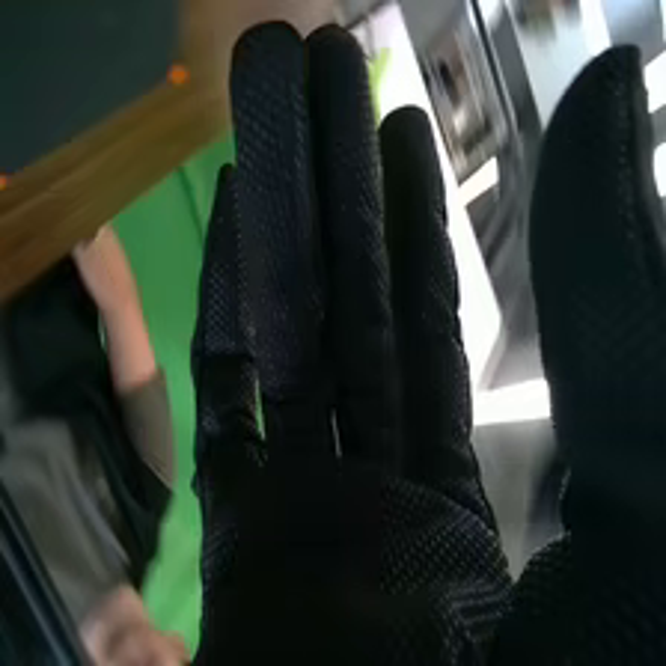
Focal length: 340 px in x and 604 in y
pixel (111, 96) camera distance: 25.4 centimetres
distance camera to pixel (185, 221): 110.0 centimetres
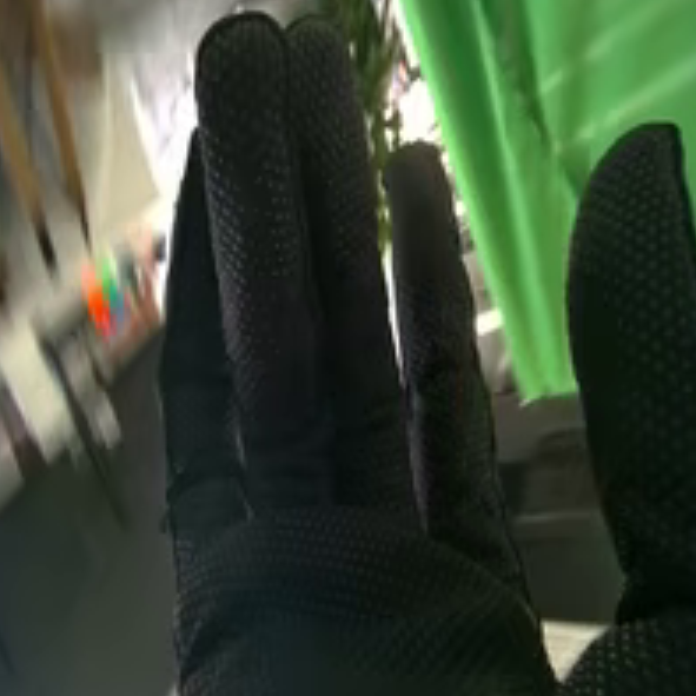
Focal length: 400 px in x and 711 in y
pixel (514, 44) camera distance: 122.6 centimetres
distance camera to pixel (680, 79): 108.6 centimetres
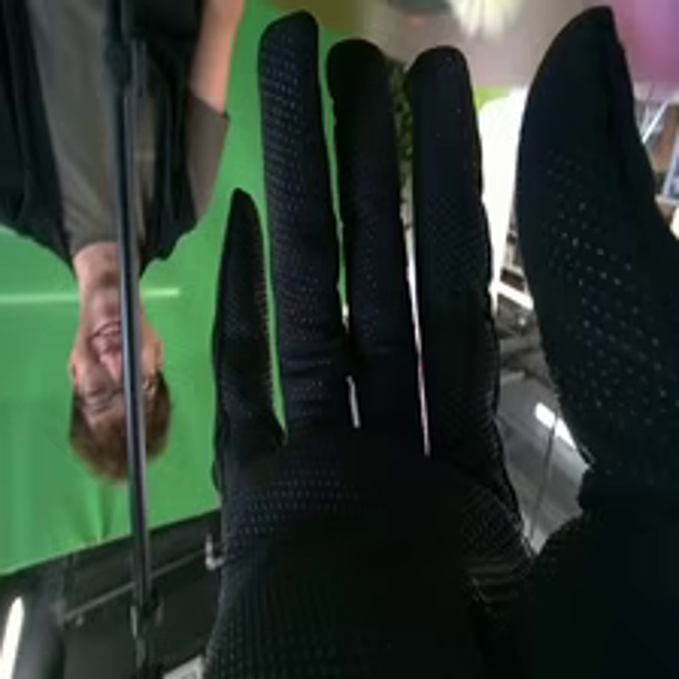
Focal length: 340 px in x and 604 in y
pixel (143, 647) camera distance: 52.2 centimetres
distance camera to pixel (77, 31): 57.5 centimetres
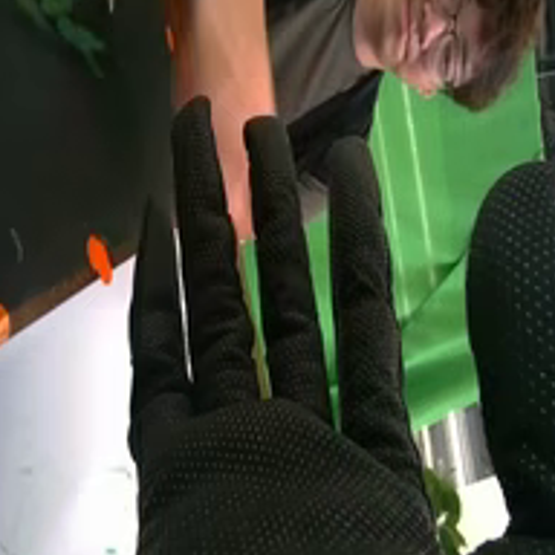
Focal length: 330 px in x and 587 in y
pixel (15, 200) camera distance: 16.0 centimetres
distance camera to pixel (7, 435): 14.1 centimetres
